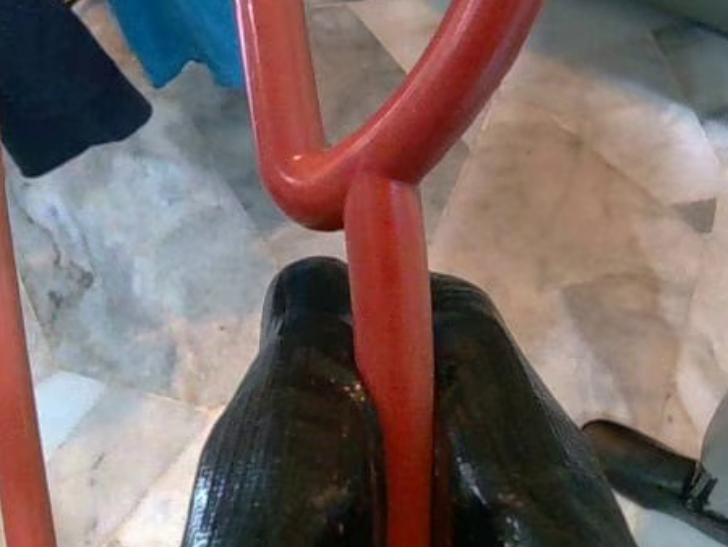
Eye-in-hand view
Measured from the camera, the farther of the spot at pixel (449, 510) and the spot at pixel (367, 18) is the spot at pixel (367, 18).
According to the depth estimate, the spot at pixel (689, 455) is seventy-two centimetres from the camera.
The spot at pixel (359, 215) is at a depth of six centimetres.
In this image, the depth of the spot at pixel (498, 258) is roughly eighty-three centimetres.
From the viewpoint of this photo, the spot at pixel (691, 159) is eighty-seven centimetres away.
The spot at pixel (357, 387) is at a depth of seven centimetres.
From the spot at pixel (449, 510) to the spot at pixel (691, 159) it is ninety-three centimetres.
